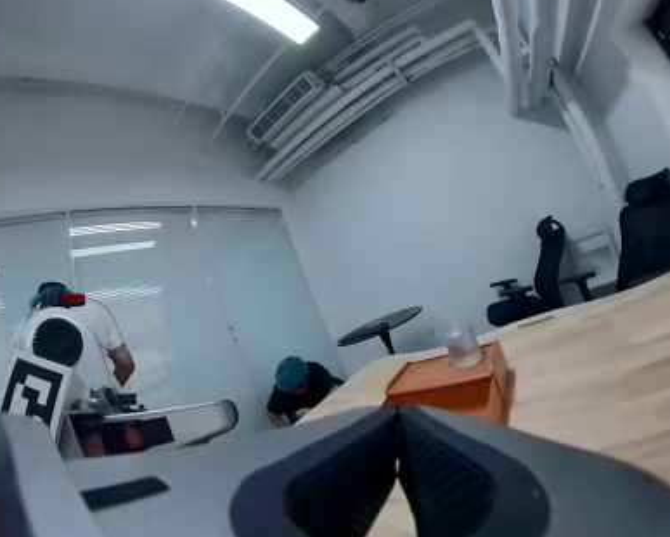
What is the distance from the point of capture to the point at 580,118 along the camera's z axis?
1130mm

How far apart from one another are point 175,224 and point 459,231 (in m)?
2.590

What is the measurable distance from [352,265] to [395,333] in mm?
886

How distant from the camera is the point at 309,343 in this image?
2810 millimetres

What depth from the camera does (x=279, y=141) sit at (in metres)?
2.662

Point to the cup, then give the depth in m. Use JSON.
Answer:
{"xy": [463, 345], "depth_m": 0.468}

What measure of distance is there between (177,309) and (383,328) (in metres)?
1.676

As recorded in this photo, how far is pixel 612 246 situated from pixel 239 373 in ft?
10.895

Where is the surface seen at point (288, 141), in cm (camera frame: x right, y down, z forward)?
(-53.2, -134.4, 269.2)

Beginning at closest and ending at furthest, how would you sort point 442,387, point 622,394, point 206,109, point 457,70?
point 622,394, point 442,387, point 457,70, point 206,109

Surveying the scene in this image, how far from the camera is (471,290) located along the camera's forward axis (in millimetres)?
2184

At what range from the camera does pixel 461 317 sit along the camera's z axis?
2.277m

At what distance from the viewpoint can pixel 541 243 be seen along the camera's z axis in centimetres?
175.6

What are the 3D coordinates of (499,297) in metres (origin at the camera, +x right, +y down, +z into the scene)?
(1.460, 0.257, 2.024)

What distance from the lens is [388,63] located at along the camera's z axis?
192.9 cm

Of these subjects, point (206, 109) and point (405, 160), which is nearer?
point (405, 160)

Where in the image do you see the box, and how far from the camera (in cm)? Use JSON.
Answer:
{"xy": [449, 383], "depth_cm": 43.7}

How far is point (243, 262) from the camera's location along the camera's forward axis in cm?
264.8

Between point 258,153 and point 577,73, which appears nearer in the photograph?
point 577,73
